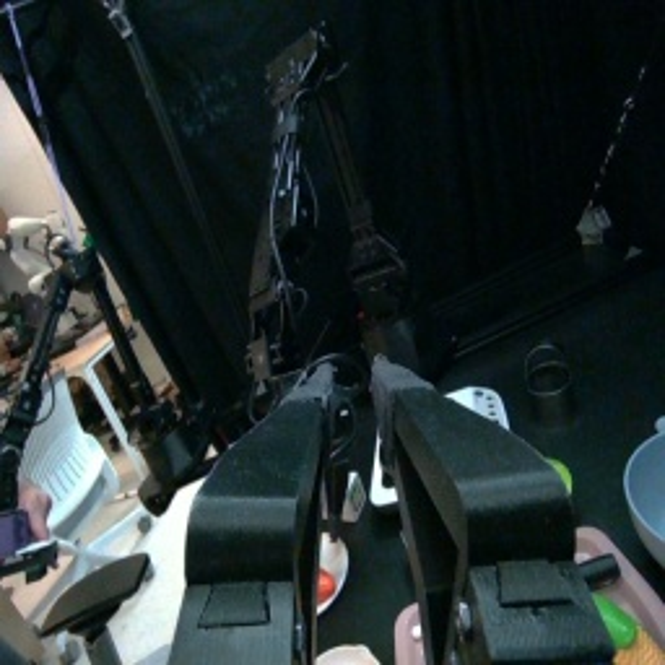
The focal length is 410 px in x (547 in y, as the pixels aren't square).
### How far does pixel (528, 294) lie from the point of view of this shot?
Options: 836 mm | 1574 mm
836 mm

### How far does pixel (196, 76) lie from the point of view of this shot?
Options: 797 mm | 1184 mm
797 mm

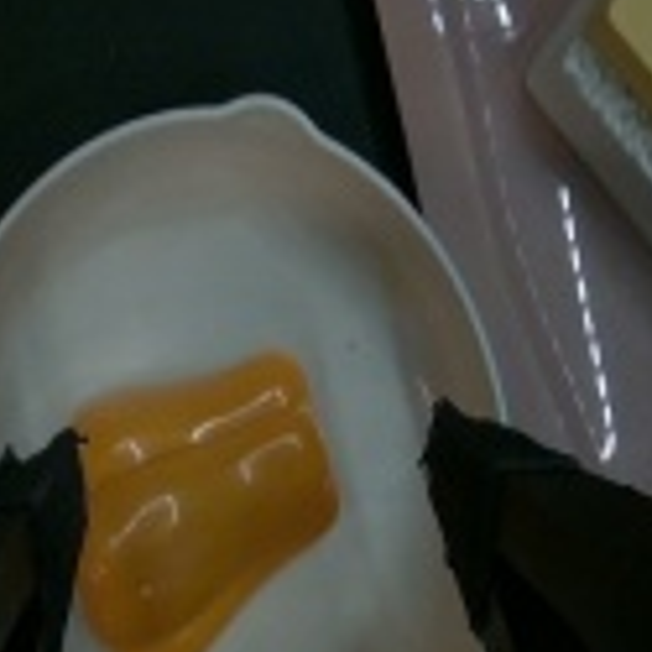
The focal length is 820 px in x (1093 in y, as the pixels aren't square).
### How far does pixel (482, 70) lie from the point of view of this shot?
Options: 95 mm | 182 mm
182 mm

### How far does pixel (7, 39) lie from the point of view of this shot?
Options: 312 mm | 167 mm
167 mm

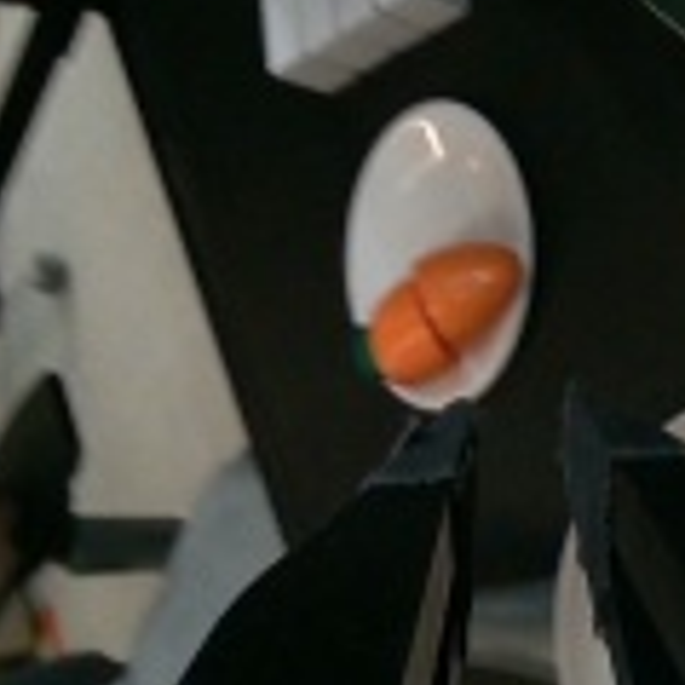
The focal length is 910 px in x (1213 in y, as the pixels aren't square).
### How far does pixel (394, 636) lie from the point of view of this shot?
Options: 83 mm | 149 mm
83 mm

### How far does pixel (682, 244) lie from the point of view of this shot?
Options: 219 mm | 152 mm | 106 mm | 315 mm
315 mm

